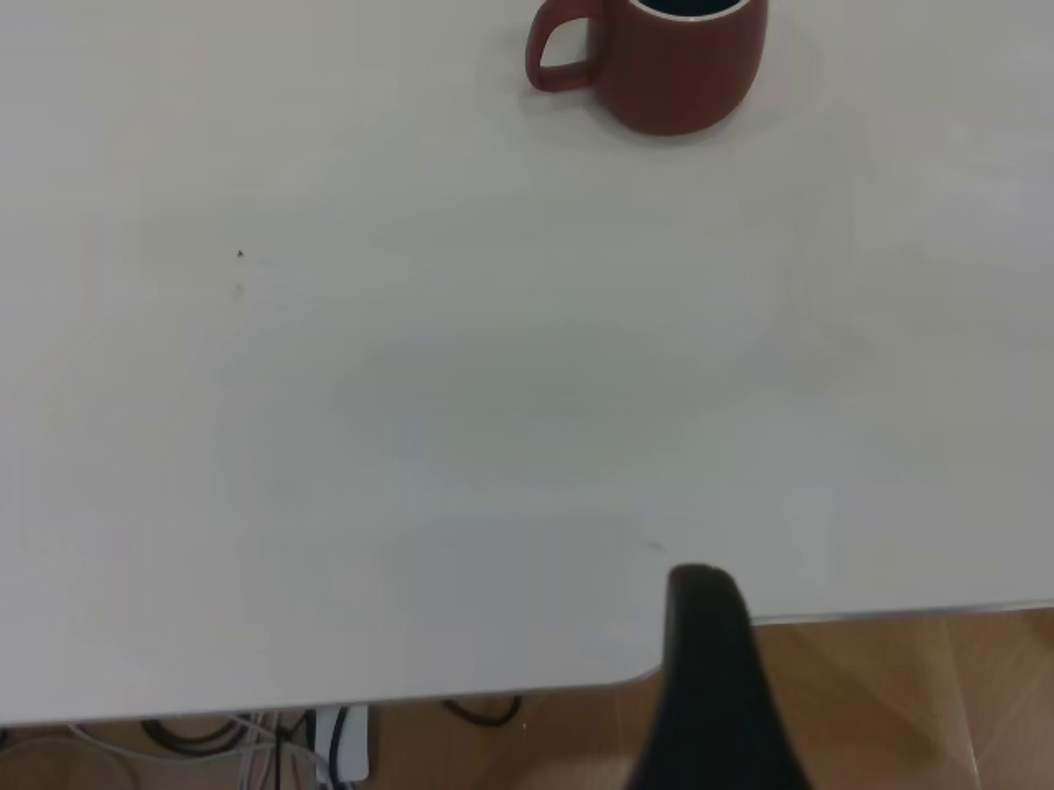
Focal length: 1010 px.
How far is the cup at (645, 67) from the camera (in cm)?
53.1
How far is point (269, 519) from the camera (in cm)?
48.8
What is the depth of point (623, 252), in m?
0.537
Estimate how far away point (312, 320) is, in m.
0.527
